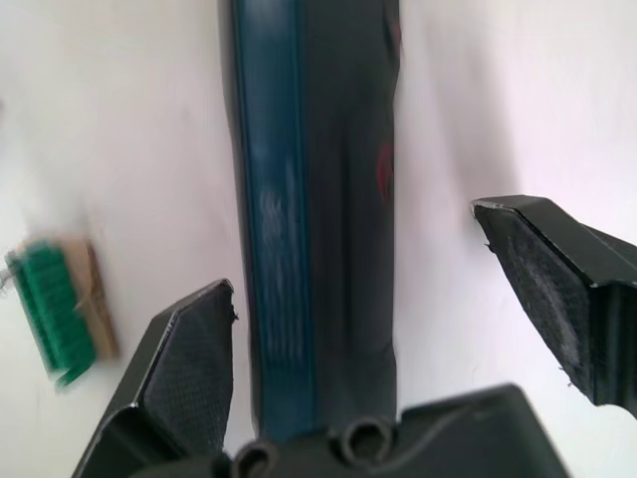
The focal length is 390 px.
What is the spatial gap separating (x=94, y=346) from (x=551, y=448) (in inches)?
5.97

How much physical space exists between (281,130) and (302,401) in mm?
61

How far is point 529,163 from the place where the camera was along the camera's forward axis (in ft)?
0.351

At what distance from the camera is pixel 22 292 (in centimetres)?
13.1

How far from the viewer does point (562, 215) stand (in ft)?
0.249

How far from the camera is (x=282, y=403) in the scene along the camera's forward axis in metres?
0.091

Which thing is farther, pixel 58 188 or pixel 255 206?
pixel 58 188

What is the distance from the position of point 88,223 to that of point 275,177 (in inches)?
3.75

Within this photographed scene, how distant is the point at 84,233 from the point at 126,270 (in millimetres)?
21

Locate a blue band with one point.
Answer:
(274,218)

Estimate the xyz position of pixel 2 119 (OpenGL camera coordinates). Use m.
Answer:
(-0.112, 0.042, -0.136)

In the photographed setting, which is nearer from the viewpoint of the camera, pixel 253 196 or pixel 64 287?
pixel 253 196

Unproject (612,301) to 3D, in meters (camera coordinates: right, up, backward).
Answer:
(0.046, -0.010, -0.061)

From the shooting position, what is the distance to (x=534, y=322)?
0.083 metres

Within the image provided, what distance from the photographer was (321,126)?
81mm

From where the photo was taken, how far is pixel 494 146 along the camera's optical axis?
10.7cm

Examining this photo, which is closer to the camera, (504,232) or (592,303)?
(592,303)

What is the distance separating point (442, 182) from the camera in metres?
0.111
